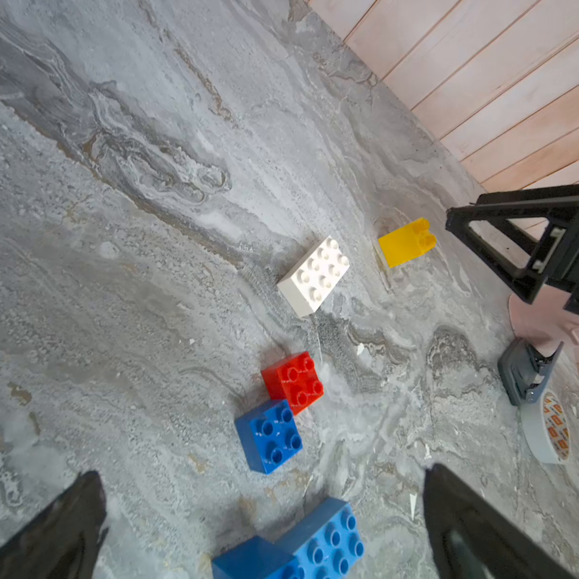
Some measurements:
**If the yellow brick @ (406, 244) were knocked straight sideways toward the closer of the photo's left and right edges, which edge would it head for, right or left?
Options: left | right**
right

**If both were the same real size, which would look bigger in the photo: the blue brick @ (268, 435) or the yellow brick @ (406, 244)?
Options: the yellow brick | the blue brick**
the blue brick

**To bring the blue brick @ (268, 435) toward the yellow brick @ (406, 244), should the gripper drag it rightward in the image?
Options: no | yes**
yes

